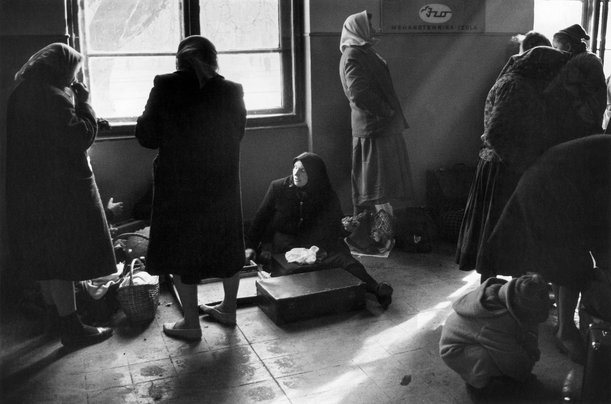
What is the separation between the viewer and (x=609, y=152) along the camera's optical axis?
305 cm

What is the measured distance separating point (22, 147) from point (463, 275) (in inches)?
134

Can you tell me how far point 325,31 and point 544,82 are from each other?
9.17 ft

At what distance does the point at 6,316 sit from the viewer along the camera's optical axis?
419 cm

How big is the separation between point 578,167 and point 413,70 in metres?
3.35

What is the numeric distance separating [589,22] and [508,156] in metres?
4.98

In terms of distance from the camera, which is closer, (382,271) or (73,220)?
(73,220)

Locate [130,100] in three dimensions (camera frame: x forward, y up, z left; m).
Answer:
(5.41, 0.91, 1.57)

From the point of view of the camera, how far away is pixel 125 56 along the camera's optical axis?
17.5 feet

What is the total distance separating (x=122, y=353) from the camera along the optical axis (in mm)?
3561

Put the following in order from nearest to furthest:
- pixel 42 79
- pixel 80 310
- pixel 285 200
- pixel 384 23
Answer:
pixel 42 79 < pixel 80 310 < pixel 285 200 < pixel 384 23

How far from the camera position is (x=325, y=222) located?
491cm

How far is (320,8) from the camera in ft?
18.8

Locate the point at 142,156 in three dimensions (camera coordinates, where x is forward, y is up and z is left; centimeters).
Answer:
(541, 41, 147)

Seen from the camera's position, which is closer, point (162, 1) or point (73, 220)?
point (73, 220)

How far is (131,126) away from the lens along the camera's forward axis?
5.36m

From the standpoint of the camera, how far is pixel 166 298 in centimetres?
453

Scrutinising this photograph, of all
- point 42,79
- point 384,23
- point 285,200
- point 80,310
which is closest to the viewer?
point 42,79

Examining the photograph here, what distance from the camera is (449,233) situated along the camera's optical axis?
5.90m

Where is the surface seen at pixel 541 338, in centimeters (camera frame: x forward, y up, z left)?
(366, -83, -143)

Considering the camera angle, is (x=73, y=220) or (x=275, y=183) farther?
(x=275, y=183)

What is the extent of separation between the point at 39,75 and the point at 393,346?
2.57m

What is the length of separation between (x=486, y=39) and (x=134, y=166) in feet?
12.8
